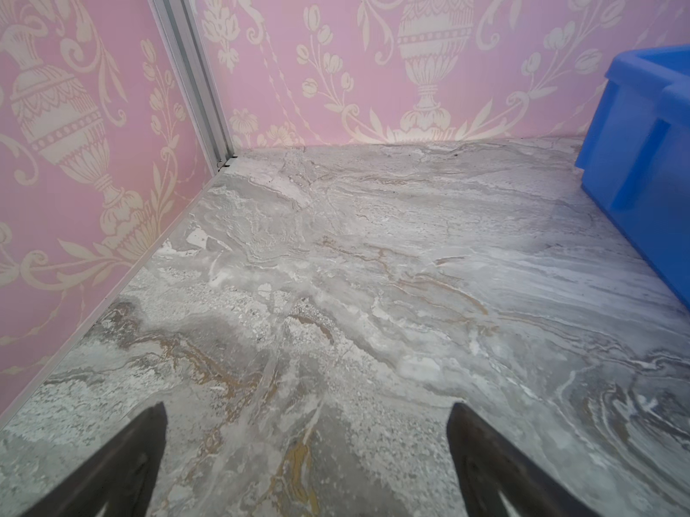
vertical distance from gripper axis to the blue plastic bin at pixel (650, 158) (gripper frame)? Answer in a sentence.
In the eye-in-hand camera, the up/down gap between the gripper's aim and the blue plastic bin at pixel (650, 158) is 5.4 centimeters up.
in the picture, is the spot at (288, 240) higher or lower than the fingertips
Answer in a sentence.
In the picture, the spot at (288, 240) appears higher than the fingertips.
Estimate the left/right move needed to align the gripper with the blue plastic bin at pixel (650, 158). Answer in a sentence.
To line the gripper up with the blue plastic bin at pixel (650, 158), it needs to move 23.2 centimeters right.
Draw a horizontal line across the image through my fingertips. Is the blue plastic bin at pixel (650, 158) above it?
Yes.
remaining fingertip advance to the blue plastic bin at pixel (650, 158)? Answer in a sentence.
To be level with the blue plastic bin at pixel (650, 158), the gripper must still advance 13.6 centimeters.
